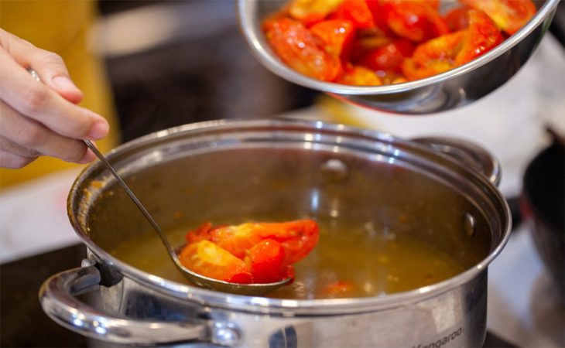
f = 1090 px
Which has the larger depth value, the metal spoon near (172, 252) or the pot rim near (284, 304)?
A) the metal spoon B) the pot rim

A

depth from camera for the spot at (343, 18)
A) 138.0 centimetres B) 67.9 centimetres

B

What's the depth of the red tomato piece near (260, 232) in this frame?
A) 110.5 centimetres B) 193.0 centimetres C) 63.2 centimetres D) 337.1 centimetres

C

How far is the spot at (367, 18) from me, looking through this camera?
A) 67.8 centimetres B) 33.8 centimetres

A

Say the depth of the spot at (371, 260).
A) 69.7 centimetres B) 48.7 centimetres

A

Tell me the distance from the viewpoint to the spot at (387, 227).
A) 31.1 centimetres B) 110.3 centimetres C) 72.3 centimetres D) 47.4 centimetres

C

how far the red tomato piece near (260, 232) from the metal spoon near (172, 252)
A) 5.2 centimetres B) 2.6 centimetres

A

